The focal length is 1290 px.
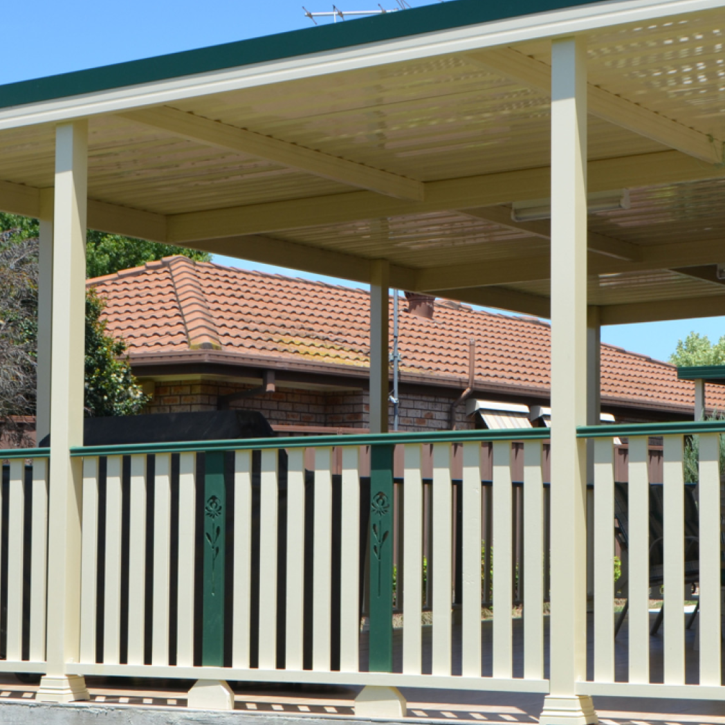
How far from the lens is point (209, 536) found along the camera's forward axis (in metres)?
5.88

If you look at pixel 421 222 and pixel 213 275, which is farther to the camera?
pixel 213 275

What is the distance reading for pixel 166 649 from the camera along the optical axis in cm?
590

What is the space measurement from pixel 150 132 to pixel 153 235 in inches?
82.8

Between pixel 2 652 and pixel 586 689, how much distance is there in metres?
3.26

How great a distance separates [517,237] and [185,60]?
4.38m

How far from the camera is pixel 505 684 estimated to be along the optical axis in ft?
16.7

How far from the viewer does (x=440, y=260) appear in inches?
415

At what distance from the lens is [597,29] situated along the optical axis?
4.91 metres

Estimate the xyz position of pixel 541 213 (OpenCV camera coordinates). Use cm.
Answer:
(111, -92, 794)

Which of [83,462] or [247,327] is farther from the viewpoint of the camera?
[247,327]

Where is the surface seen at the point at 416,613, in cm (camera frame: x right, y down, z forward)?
(22, 104, 536)

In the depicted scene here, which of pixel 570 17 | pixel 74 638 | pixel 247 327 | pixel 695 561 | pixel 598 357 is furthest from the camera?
pixel 247 327

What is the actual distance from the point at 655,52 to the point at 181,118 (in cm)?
235

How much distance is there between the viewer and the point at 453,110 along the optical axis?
21.1 ft

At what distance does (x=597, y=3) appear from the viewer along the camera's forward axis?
4891mm

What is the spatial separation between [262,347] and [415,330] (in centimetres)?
561

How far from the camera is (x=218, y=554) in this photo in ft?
19.2

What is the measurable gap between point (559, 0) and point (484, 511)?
7175 mm

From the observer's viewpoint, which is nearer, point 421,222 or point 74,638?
point 74,638

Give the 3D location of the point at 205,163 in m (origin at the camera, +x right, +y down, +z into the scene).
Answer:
(-0.92, -1.16, 7.58)

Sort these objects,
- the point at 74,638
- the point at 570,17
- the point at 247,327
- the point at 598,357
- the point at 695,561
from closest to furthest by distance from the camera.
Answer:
the point at 570,17 < the point at 74,638 < the point at 695,561 < the point at 598,357 < the point at 247,327

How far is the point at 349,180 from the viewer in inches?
294
